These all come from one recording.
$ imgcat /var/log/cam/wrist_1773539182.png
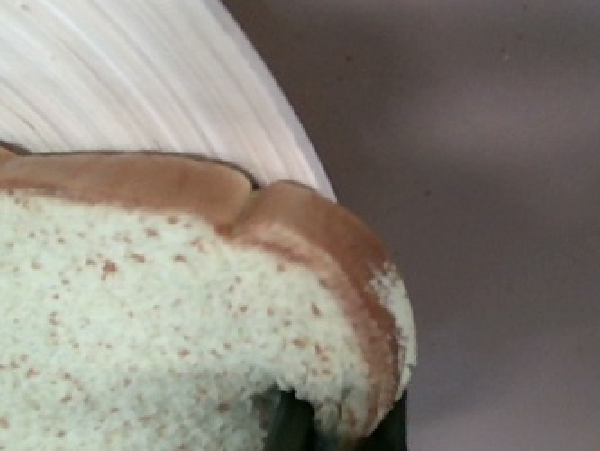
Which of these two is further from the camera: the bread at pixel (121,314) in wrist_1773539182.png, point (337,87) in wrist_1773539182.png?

Point (337,87) in wrist_1773539182.png.

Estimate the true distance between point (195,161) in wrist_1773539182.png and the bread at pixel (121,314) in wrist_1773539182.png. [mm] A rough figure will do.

37 millimeters.

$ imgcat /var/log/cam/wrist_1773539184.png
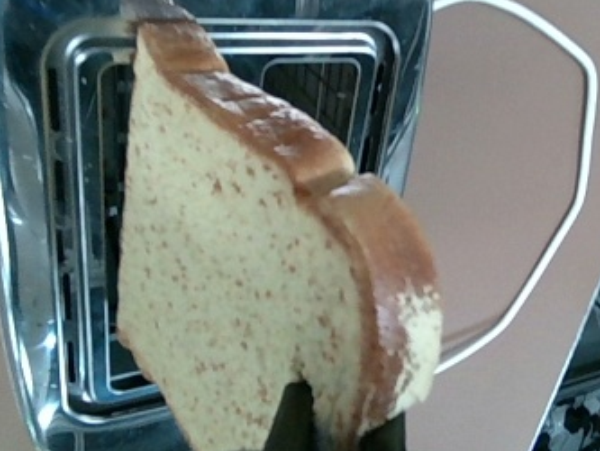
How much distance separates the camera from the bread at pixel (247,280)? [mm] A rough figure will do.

162 millimeters.

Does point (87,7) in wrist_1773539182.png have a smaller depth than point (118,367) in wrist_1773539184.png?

Yes.

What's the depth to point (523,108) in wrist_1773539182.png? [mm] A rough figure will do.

198 millimeters.

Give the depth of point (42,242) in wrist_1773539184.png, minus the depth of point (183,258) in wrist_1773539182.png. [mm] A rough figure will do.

99 millimeters.

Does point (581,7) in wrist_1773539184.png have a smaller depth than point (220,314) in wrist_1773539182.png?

No.

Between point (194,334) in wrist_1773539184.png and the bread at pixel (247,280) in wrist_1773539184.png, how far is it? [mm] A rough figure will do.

40 millimeters.

